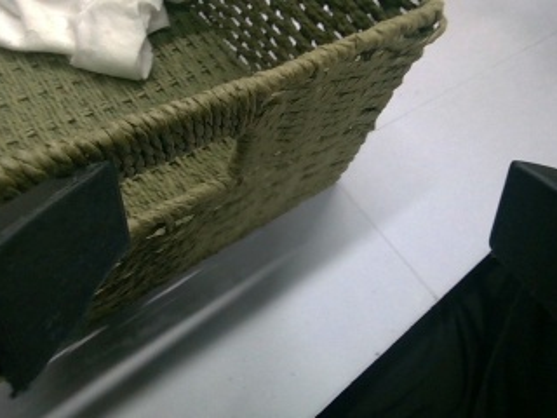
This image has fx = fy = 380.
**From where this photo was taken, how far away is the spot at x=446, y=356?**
21 centimetres

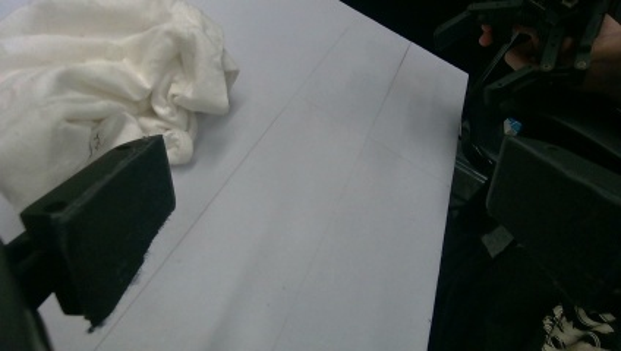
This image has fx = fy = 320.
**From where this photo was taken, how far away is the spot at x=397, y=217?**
30 centimetres

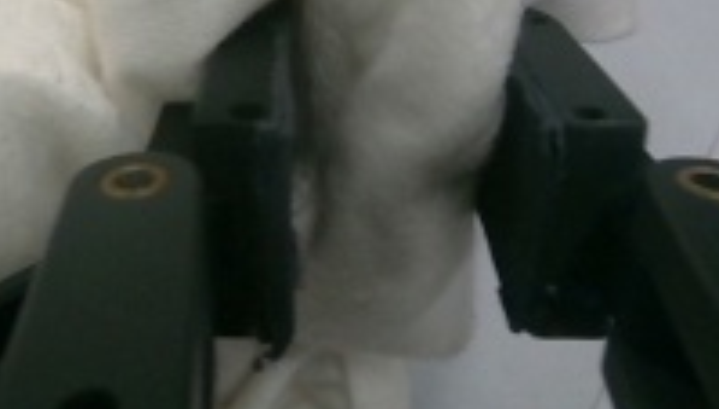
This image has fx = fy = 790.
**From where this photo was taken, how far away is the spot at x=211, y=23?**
9 centimetres

